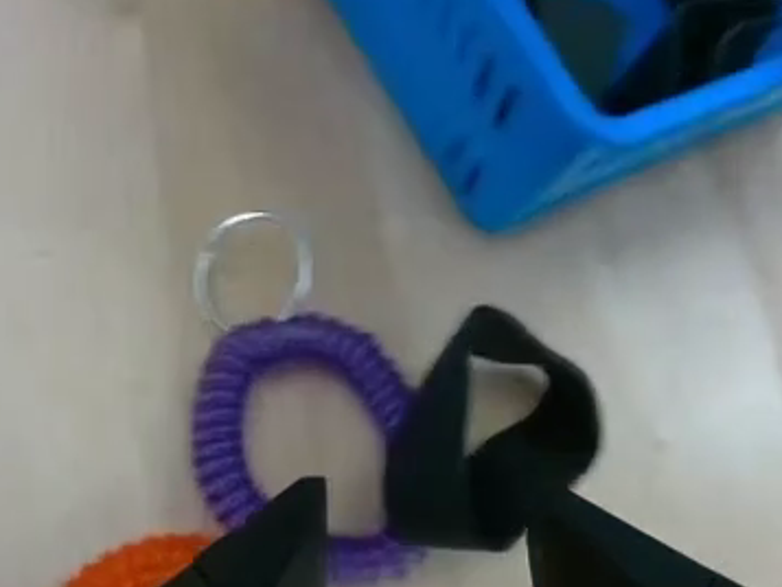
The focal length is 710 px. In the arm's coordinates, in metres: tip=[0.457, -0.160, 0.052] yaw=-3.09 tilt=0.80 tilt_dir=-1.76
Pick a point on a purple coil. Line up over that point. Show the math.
Purple coil: at (259, 347)
Where the gripper would land: (352, 572)
Error right in the picture ≈ -0.022 m
Error up in the picture ≈ 0.049 m
Picture right, in the arm's axes = (cos(yaw), sin(yaw)) = (cos(-3.09), sin(-3.09)) = (-0.999, -0.052)
Picture up, in the arm's axes = (-sin(yaw), cos(yaw)) = (0.052, -0.999)
Move = error right * picture right + error up * picture up = -0.022 * (-0.999, -0.052) + 0.049 * (0.052, -0.999) = (0.025, -0.048) m
New position = tip + move = (0.457, -0.160) + (0.025, -0.048) = (0.482, -0.208) m
Distance to move = sqrt(0.025^2 + (-0.048)^2) = 0.054 m
Lined up before moving (within 0.02 m)? 0.054 >= 0.02, so no
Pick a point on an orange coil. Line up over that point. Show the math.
Orange coil: at (139, 566)
Where the gripper would land: (352, 572)
Error right in the picture ≈ -0.043 m
Error up in the picture ≈ 0.000 m
Picture right, in the arm's axes = (cos(yaw), sin(yaw)) = (cos(-3.09), sin(-3.09)) = (-0.999, -0.052)
Picture up, in the arm's axes = (-sin(yaw), cos(yaw)) = (0.052, -0.999)
Move = error right * picture right + error up * picture up = -0.043 * (-0.999, -0.052) + 0.000 * (0.052, -0.999) = (0.043, 0.002) m
New position = tip + move = (0.457, -0.160) + (0.043, 0.002) = (0.500, -0.158) m
Distance to move = sqrt(0.043^2 + 0.002^2) = 0.043 m
Lined up before moving (within 0.02 m)? 0.043 >= 0.02, so no
